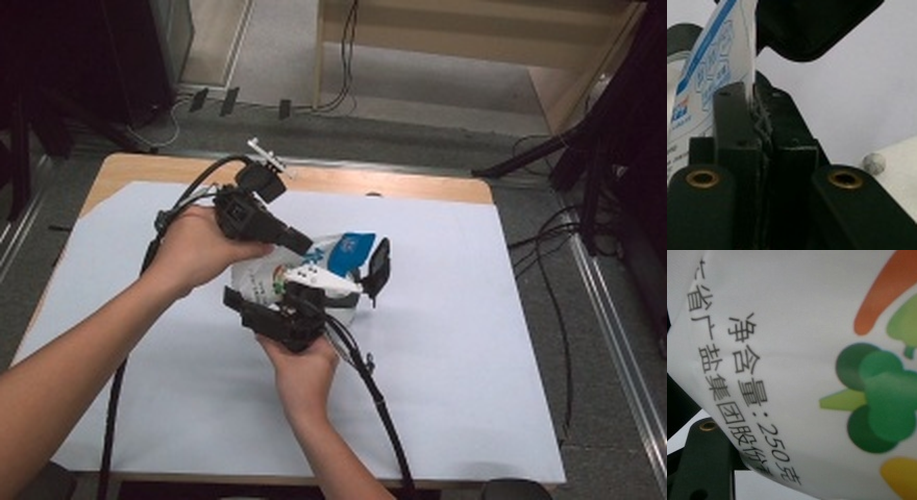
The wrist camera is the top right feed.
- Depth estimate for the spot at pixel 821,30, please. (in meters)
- approx. 0.201 meters
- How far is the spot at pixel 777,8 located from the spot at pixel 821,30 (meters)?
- approx. 0.024 meters
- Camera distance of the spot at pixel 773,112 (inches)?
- approx. 3.9 inches
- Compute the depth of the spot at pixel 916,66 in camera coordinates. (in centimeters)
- approx. 41.5 centimeters
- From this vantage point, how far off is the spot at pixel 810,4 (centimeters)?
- approx. 19.2 centimeters
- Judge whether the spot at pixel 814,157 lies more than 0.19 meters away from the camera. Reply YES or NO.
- NO
